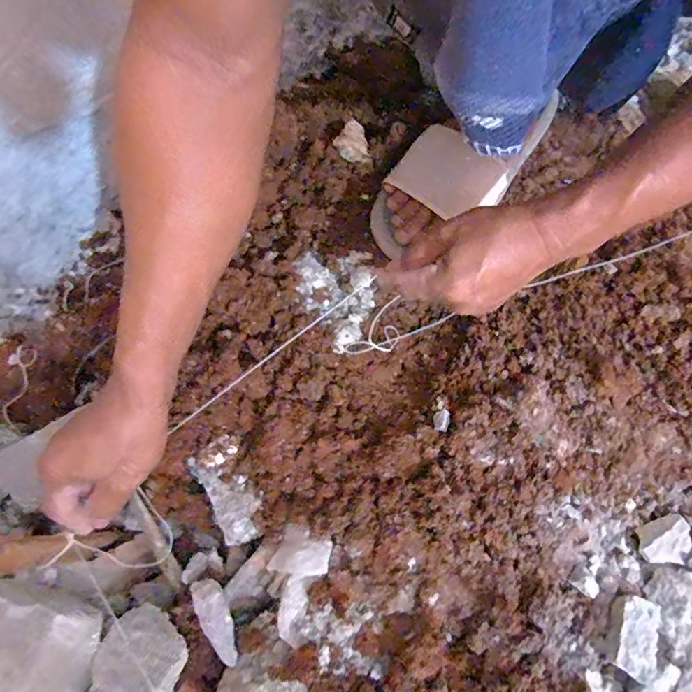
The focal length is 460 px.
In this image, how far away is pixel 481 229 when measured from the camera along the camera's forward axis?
0.308 m

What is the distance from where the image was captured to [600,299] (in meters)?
0.410

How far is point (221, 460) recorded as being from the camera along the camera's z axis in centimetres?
39.8

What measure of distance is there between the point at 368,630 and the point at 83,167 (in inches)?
20.22

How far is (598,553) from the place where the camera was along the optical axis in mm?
350

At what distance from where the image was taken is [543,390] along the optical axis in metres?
0.372

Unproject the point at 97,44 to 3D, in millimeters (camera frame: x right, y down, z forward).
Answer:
(-224, -272, 413)

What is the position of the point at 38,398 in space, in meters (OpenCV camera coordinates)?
(-0.285, 0.049, 0.425)

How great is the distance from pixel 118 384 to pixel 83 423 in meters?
0.036

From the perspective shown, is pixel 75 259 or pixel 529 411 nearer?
pixel 529 411

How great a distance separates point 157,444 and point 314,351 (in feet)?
0.514

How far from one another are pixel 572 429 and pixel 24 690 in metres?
0.463

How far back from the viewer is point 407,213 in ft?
1.499

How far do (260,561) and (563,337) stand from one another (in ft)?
1.045

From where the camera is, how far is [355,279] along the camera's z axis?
452mm

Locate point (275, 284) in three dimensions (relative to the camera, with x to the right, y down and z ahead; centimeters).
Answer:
(-6.8, -6.0, 44.2)

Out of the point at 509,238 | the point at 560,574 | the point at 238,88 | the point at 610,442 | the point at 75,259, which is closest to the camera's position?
the point at 238,88

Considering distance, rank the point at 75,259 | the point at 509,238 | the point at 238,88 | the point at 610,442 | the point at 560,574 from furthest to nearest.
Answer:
the point at 75,259 → the point at 610,442 → the point at 560,574 → the point at 509,238 → the point at 238,88

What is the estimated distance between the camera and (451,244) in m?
0.318

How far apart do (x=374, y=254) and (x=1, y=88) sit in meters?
0.351

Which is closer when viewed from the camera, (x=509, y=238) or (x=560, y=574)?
(x=509, y=238)

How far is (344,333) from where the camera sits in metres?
0.435
